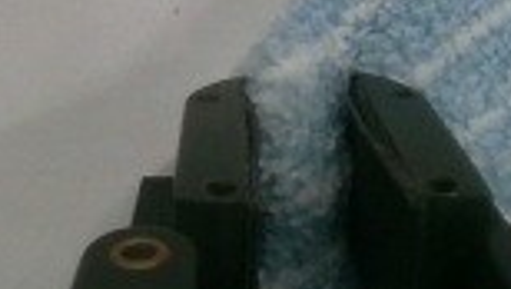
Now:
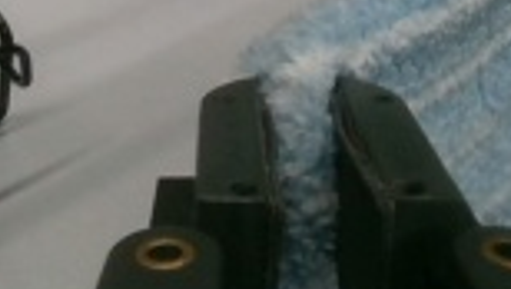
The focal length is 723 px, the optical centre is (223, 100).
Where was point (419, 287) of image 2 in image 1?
on the gripper
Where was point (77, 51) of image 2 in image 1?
out of view
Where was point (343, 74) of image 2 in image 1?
moved
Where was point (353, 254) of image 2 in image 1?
on the gripper
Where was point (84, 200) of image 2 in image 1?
out of view
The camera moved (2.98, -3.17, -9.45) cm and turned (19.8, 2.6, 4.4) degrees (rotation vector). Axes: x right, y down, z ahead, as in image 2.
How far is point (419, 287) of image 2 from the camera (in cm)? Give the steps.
Match in image 1: it moves with the camera, so can't triangulate
Estimated depth ≈ 7.5 cm
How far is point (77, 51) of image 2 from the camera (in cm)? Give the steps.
Match in image 1: out of view, so can't triangulate
Estimated depth ≈ 28.7 cm
